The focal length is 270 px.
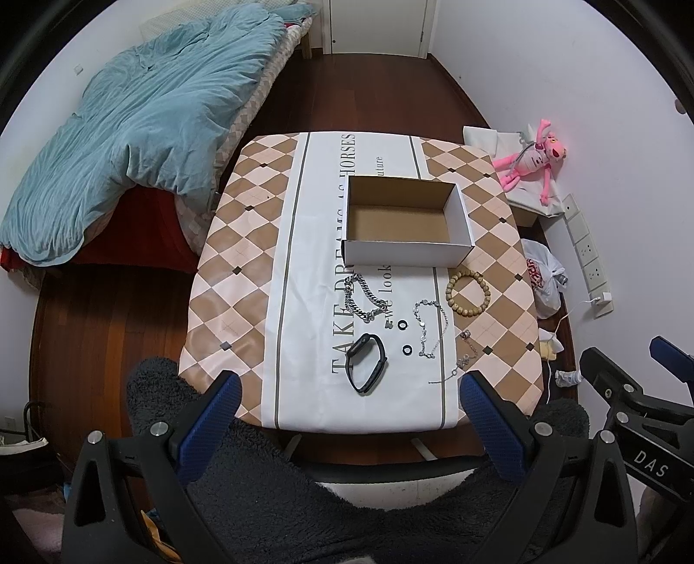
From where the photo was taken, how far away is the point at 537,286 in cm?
69.1

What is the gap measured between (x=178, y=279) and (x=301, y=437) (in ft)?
2.34

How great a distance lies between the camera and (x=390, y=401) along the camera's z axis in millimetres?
330

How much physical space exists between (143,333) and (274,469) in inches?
33.42

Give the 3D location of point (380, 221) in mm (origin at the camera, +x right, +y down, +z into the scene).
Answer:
(51, -121, 424)

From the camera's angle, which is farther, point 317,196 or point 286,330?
point 317,196

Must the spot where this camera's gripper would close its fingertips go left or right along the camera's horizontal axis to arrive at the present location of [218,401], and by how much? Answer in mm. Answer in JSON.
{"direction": "left", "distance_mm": 49}

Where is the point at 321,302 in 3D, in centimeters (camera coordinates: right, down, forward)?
(-3.9, 1.0, 37.6)

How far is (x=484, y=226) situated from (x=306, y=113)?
1.30m

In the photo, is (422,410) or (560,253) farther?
(560,253)

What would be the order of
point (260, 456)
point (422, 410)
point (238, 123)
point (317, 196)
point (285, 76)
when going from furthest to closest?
point (285, 76) → point (238, 123) → point (317, 196) → point (422, 410) → point (260, 456)

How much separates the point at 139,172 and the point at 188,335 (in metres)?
0.34

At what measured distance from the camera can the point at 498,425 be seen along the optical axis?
0.07m

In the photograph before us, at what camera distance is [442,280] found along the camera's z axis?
391 millimetres

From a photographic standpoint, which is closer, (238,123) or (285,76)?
(238,123)

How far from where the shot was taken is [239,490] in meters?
0.24

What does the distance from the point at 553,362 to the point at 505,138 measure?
93.2cm

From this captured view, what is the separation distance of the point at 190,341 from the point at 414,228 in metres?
0.40

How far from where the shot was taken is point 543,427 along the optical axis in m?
0.06

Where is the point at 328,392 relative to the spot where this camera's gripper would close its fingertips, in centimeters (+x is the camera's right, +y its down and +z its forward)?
(-2.6, 9.3, 20.3)

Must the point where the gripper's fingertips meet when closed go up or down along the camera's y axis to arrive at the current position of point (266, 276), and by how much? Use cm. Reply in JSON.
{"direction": "up", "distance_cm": 6.4}

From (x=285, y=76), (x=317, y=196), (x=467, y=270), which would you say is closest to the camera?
(x=467, y=270)

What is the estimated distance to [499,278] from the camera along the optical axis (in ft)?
1.29

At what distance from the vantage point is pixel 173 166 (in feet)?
1.25

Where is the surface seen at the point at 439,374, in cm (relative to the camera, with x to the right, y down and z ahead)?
(12.5, 11.0, 34.2)

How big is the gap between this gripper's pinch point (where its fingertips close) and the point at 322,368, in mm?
226

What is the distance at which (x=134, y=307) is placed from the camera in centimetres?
80.8
